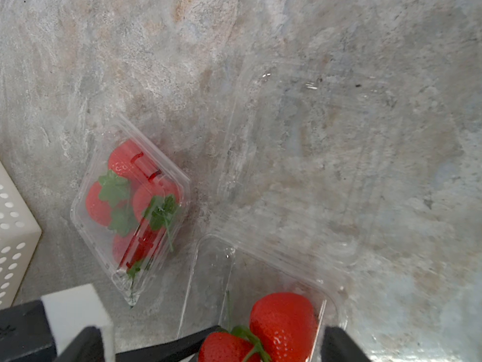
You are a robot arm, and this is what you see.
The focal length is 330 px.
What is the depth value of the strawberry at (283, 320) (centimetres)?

19.1 cm

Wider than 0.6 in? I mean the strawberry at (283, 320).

yes

